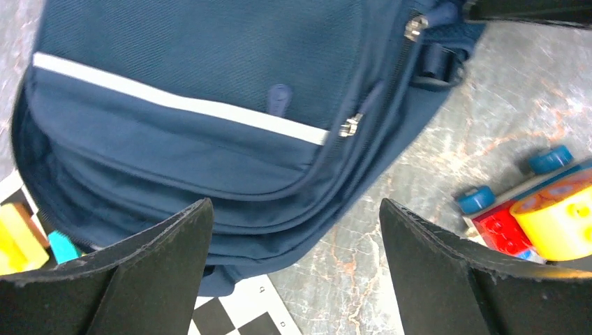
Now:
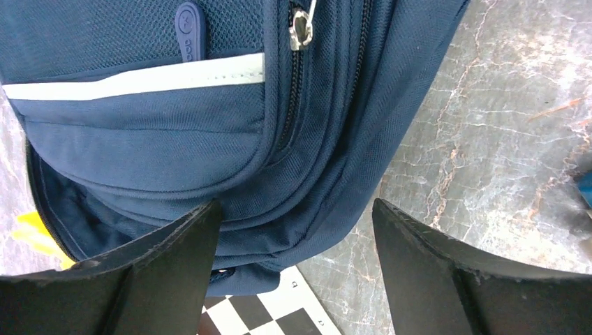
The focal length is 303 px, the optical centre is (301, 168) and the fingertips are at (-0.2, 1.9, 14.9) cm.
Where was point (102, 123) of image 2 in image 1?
[163, 125]
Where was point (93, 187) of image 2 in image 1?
[125, 169]
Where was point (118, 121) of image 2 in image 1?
[184, 128]
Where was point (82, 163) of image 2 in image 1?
[118, 147]
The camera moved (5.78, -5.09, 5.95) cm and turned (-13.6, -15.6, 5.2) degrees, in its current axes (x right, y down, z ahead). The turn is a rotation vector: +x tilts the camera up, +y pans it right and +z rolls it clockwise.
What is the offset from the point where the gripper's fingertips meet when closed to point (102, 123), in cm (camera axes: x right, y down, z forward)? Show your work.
Match in image 1: (163, 125)
Lens distortion: small
Without the rotation = (163, 125) rotated by (13.6, 15.6, -5.2) degrees = (243, 63)
Parallax in x = 243 − 102 = 141 px
Pixels from centre = 243 − 301 = -58 px
Depth = (focal length × move right − pixels from centre × move ahead) / parallax = (303 × 5.78 − (-58) × 5.95) / 141 = (1751.34 − (-345.1)) / 141 = 2096.44 / 141 = 14.9 cm
Right of the camera = (x − centre x) × depth / focal length = (102 − 301) × 14.9 / 303 = -9.8 cm
Down from the camera = (y − centre y) × depth / focal length = (123 − 168) × 14.9 / 303 = -2.2 cm
Offset = (right, down, depth) − fingertips = (-9.8, -2.2, 14.9) − (-0.2, 1.9, 14.9) = (-9.6, -4.1, 0.0) cm
If I closed now, would that point be between the fingertips? no
